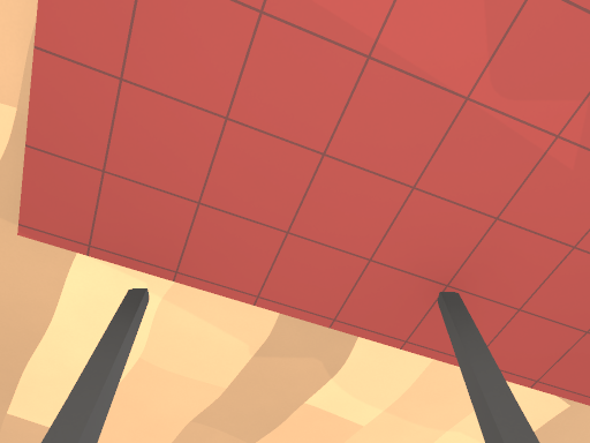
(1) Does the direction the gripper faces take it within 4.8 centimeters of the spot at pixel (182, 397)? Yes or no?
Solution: No
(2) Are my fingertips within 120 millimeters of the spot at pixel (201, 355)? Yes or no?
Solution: Yes
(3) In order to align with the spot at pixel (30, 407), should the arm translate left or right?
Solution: That's left.
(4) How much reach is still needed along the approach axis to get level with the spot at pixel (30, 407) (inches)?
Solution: Around 0.3 inches forward.
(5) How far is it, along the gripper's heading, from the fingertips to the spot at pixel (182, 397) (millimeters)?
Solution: I'd say 7 millimeters.
